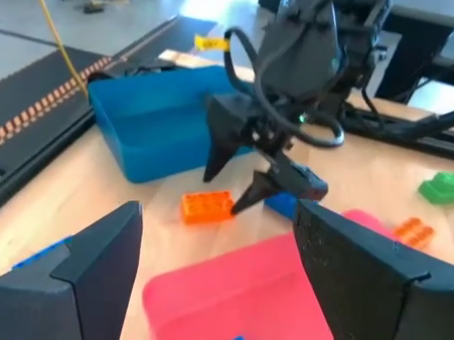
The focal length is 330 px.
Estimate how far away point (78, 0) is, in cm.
390.2
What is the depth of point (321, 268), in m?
0.086
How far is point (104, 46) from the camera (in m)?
2.899
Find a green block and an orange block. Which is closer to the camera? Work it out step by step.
Green block: at (447, 189), depth ≈ 44.9 cm
Orange block: at (205, 207), depth ≈ 39.4 cm
Compare the depths: 39.4 < 44.9
Closer to the camera: orange block
